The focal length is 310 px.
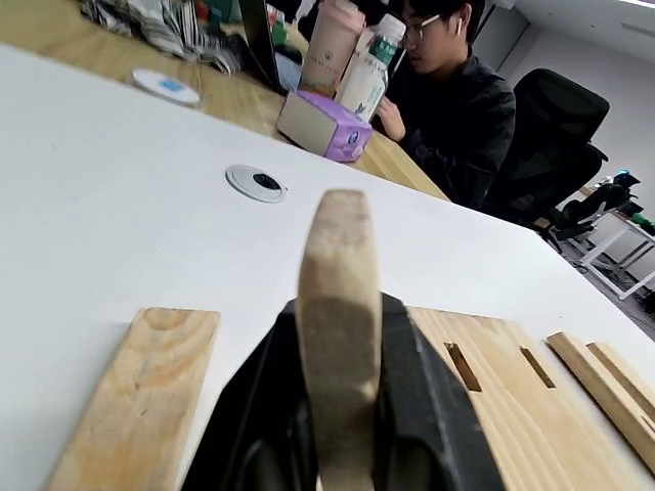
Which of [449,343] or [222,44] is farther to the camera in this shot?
[222,44]

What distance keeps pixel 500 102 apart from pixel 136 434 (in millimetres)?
1030

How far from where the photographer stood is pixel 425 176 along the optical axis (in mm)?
719

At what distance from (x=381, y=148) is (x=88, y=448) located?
28.35 inches

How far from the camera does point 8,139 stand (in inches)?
7.82

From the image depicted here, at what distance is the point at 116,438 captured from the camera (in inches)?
4.20

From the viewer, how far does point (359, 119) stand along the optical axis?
0.53 meters

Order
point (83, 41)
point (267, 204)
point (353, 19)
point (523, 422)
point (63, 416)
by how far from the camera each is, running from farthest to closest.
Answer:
point (353, 19)
point (83, 41)
point (267, 204)
point (523, 422)
point (63, 416)

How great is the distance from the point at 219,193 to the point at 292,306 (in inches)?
8.43

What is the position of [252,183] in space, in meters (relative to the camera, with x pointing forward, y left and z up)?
(0.291, 0.080, 0.081)

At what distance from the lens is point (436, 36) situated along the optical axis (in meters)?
0.82

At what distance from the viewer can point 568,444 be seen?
0.617ft

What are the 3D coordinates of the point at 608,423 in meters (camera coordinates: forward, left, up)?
(0.274, -0.242, -0.138)

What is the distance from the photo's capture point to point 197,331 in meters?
0.15

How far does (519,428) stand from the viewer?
181 millimetres

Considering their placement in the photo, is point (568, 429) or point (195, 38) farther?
point (195, 38)

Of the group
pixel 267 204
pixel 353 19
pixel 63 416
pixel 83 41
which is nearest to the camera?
pixel 63 416

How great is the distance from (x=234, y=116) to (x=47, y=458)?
44.8 centimetres

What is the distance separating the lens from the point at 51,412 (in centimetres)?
11.3

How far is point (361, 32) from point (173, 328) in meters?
0.62

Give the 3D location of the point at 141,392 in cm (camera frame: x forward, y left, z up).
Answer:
(11.9, 7.5, -4.7)

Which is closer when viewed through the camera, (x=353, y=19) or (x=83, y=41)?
(x=83, y=41)

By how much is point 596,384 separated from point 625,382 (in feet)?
0.14
